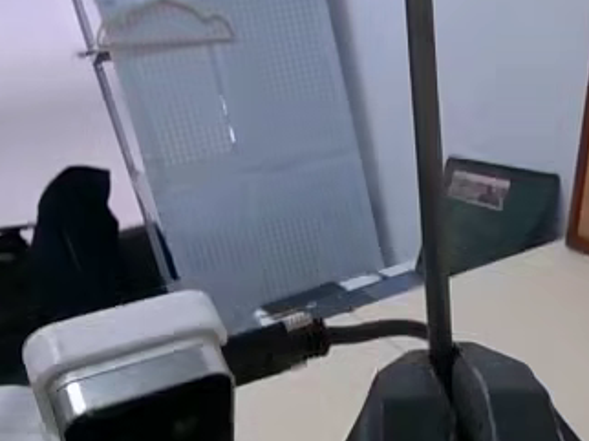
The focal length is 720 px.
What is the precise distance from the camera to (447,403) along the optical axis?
7.6cm

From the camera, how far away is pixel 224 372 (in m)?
0.177

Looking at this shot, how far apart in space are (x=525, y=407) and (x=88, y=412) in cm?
11.8

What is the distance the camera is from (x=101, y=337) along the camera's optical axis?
18.1cm

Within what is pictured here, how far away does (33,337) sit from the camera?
0.187m

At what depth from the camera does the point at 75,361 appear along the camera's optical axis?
174mm

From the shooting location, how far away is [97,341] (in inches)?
7.09

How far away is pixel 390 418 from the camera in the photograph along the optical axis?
0.072 m

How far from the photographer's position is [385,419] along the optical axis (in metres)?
0.072

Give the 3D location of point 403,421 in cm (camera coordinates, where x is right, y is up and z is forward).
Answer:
(1.1, -2.1, 7.1)

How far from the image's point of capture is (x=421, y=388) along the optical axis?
0.254 ft

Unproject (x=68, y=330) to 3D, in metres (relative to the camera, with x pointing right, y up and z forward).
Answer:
(-0.057, -0.028, 0.184)

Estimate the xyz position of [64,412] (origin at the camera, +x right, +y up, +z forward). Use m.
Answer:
(-0.052, -0.044, 0.164)
